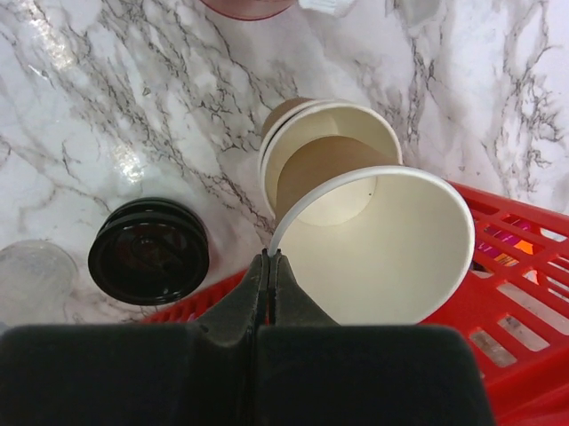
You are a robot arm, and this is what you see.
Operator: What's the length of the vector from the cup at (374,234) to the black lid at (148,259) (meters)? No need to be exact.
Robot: Approximately 0.19 m.
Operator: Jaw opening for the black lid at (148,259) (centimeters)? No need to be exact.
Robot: Approximately 9 cm.
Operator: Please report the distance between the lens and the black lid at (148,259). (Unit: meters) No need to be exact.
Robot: Approximately 0.30 m.
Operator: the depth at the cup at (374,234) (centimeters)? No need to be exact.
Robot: Approximately 21 cm.
